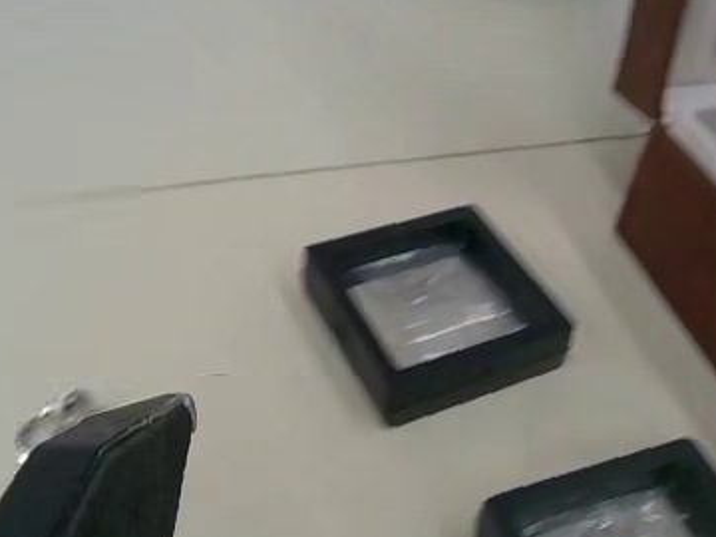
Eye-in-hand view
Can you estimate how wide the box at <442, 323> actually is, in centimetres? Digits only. 6.6
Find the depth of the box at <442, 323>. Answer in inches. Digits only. 10.3
